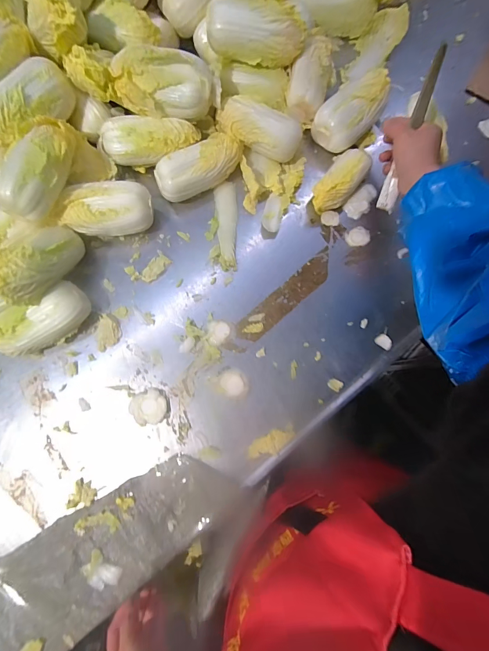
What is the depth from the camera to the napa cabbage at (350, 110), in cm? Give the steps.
Edge pixels: (315, 142), (388, 70)
Actual span across the view ≈ 16.2 cm
Apparent span = √((388 - 315)² + (142 - 70)²) = 103 px
Focal length ≈ 330 px
Distance from the camera = focal length × actual span / apparent span = 330 × 16.2 / 103 = 51.9 cm
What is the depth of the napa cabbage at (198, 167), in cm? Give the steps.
Edge pixels: (157, 186), (243, 147)
Actual span across the view ≈ 14.8 cm
Apparent span = √((243 - 157)² + (186 - 147)²) = 94 px
Distance from the camera = focal length × actual span / apparent span = 330 × 14.8 / 94 = 52.0 cm
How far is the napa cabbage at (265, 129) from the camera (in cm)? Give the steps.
Edge pixels: (220, 110), (298, 149)
Actual span across the view ≈ 13.4 cm
Apparent span = √((298 - 220)² + (149 - 110)²) = 87 px
Distance from the camera = focal length × actual span / apparent span = 330 × 13.4 / 87 = 50.8 cm
